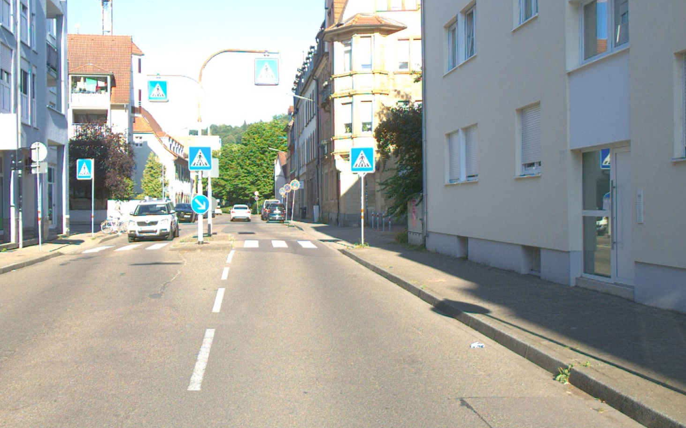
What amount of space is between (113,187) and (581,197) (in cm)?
5058

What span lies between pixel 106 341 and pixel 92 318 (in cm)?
185

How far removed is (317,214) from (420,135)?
3441 centimetres

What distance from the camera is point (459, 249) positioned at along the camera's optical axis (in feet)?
64.0

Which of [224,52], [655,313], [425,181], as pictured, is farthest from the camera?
[224,52]

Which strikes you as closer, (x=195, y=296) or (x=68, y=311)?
(x=68, y=311)

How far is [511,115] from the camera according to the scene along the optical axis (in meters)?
15.4

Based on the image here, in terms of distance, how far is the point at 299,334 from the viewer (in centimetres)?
888

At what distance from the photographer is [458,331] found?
9.24m

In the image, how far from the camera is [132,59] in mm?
68567

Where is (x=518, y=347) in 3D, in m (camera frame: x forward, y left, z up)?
(8.15, -1.85, -1.35)

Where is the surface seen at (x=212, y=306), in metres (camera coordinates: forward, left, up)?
(11.19, 1.93, -1.32)

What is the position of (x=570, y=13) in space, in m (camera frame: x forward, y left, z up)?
(12.79, -3.79, 3.19)

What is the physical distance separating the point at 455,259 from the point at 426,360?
38.1 ft

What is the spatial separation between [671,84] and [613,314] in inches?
113

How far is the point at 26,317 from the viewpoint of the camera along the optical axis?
10374 mm

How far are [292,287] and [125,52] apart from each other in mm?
59183

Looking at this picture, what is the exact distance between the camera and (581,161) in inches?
506

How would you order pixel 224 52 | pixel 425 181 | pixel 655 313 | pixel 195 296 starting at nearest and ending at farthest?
pixel 655 313
pixel 195 296
pixel 425 181
pixel 224 52

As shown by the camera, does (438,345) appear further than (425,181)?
No

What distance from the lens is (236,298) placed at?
12.1m

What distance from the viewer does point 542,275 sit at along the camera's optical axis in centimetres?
1413

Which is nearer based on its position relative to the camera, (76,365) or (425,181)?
(76,365)
